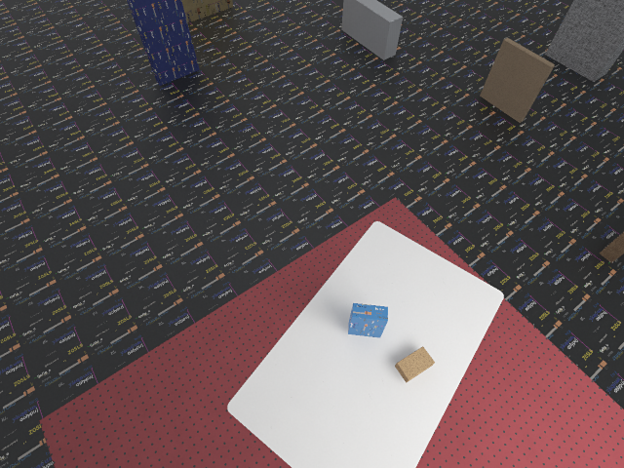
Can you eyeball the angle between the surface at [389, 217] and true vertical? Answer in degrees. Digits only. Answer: 90
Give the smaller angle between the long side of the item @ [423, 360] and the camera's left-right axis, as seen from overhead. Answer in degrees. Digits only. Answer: 30
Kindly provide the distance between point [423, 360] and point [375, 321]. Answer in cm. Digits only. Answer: 15.0
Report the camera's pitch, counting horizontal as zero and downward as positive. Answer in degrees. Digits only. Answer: 57
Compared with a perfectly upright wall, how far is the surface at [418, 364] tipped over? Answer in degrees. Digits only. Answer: 89
